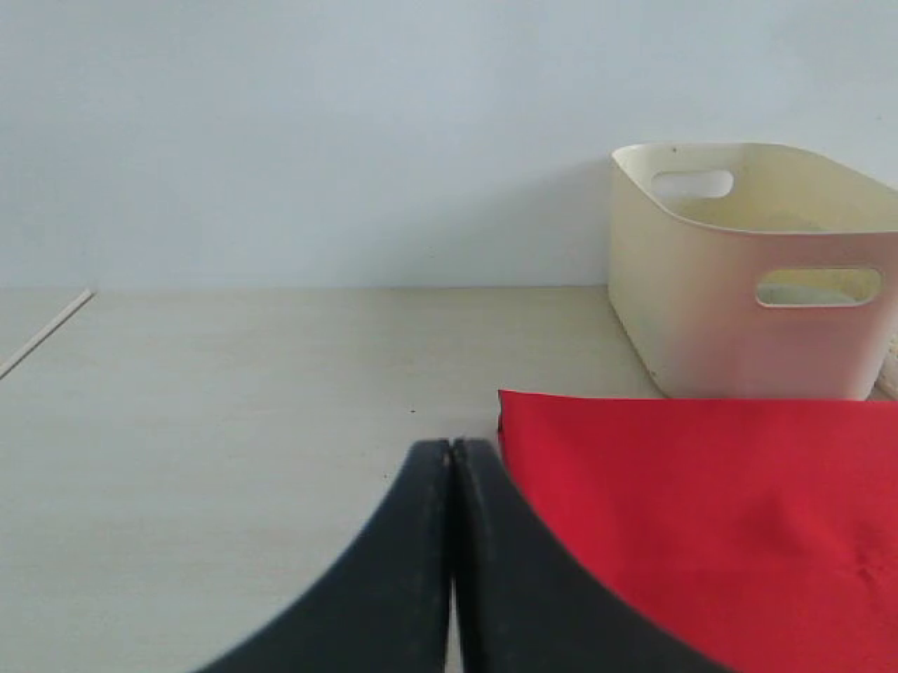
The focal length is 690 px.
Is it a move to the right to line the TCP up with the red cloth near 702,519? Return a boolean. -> True
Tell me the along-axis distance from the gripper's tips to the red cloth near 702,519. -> 8.7 inches.
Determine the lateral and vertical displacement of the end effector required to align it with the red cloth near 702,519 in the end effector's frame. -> Right: 5.6 inches / down: 6.9 inches.
